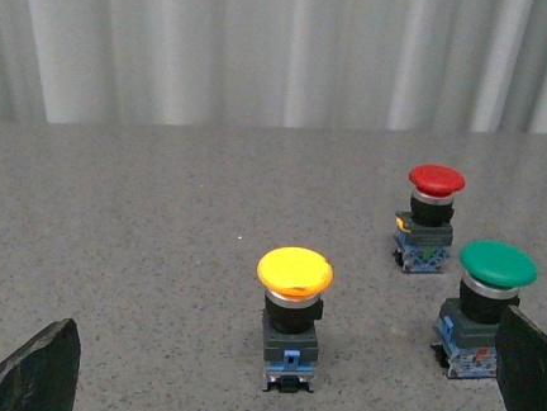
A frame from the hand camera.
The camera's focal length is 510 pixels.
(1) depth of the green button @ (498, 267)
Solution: Roughly 27.7cm.
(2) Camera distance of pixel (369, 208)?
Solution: Around 49.0cm.
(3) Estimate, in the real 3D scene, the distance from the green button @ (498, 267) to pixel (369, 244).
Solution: Roughly 16.0cm in a straight line.
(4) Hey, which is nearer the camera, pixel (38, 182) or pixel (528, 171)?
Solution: That's pixel (38, 182).
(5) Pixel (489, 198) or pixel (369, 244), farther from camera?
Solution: Pixel (489, 198) is the more distant one.
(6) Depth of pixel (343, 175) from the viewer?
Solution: That's 56.1cm.
